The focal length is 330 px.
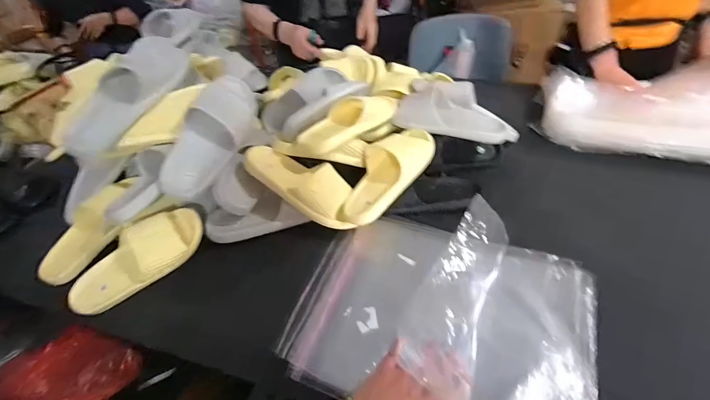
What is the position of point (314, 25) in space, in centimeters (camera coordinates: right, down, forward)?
(-13.8, -59.5, 111.1)

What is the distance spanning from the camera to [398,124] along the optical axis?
737 millimetres

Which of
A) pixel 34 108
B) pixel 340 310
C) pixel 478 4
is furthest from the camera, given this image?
pixel 478 4

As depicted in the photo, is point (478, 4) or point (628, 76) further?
point (478, 4)

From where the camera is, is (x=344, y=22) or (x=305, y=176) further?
(x=344, y=22)

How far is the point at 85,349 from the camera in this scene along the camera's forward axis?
64.3 cm

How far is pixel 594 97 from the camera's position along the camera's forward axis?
795 mm

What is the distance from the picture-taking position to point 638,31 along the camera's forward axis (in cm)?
86.8

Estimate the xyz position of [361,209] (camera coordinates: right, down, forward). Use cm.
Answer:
(1.2, 1.7, 61.0)

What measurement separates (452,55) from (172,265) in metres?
1.502

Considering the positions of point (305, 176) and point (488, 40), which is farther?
point (488, 40)

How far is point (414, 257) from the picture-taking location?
0.566 metres

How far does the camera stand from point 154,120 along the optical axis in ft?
2.161

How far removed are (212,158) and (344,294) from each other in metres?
0.351

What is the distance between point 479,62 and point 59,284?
165.7 centimetres

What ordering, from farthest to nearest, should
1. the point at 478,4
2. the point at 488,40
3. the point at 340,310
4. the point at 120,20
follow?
the point at 478,4 → the point at 120,20 → the point at 488,40 → the point at 340,310

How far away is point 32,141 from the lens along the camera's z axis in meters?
1.268

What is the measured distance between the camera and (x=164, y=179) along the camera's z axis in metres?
0.588

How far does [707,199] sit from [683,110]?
0.657 feet

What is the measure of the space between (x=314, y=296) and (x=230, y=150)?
320 millimetres

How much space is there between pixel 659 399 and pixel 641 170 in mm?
487

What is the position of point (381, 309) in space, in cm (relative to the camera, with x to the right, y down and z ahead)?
(4.2, 17.5, 52.3)

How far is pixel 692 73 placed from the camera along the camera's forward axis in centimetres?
82.6
